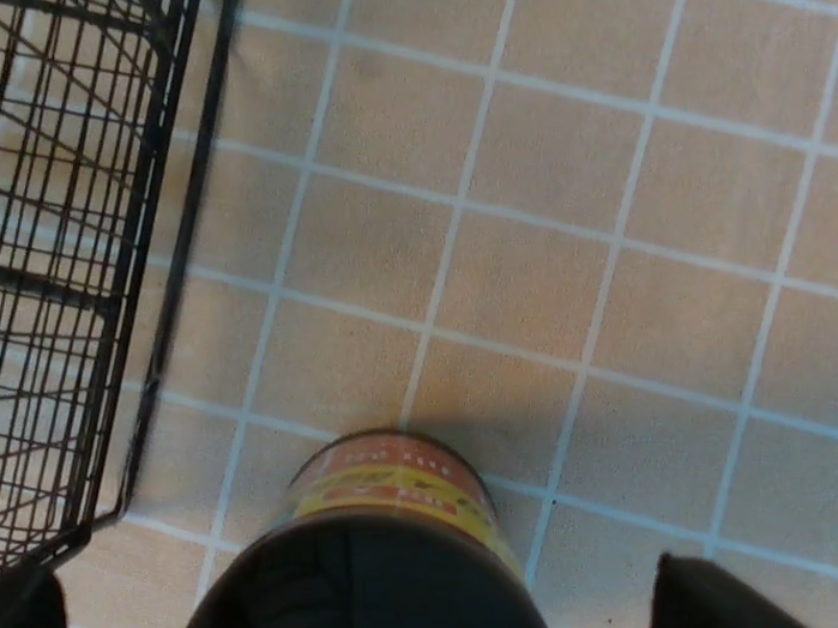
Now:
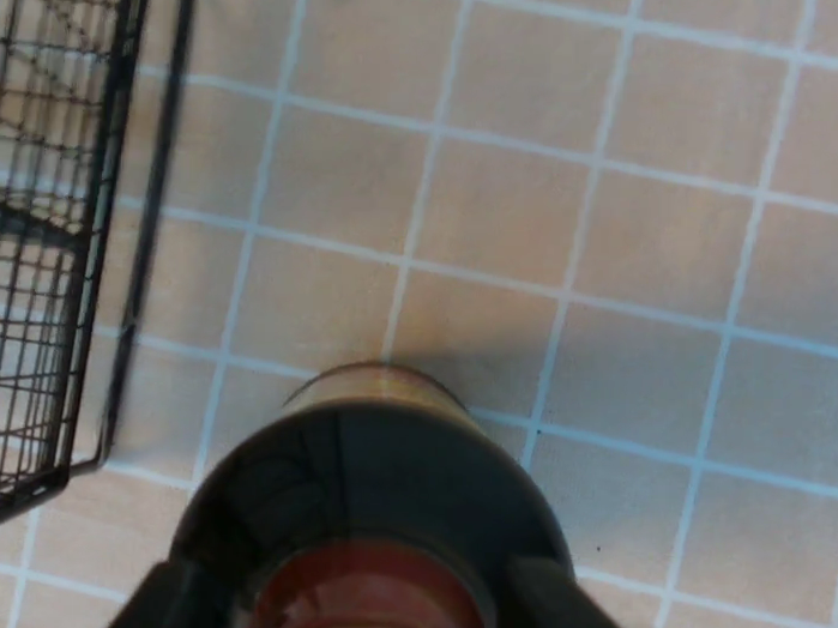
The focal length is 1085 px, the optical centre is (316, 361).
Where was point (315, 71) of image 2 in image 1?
[344, 142]
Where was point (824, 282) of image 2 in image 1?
[837, 366]
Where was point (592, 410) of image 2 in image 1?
[606, 484]
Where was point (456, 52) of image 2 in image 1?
[482, 129]
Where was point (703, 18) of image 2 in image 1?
[725, 105]
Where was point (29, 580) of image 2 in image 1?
out of view
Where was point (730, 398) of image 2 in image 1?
[742, 477]
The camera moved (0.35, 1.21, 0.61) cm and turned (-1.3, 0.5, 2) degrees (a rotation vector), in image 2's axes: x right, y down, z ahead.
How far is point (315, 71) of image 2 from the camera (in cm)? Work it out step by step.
Match in image 1: (344, 142)
Lens distortion: small
Corrected for the turn = (344, 142) rotated by (1.3, -0.5, -2) degrees = (327, 116)
Shift in y = 116 - 71 = 45 px
Pixels from centre = 116 - 361 = -245 px
Depth = (focal length × move down - pixels from centre × move ahead) / shift = (1085 × 1.21 - (-245) × 0.61) / 45 = (1312.85 - (-149.45)) / 45 = 1462.3 / 45 = 32.5 cm
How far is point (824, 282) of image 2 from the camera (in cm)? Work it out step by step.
Match in image 1: (837, 366)
Lens distortion: small
Corrected for the turn = (837, 366) rotated by (1.3, -0.5, -2) degrees = (825, 323)
Shift in y = 323 - 282 = 41 px
Pixels from centre = 323 - 361 = -38 px
Depth = (focal length × move down - pixels from centre × move ahead) / shift = (1085 × 1.21 - (-38) × 0.61) / 41 = (1312.85 - (-23.18)) / 41 = 1336.03 / 41 = 32.6 cm
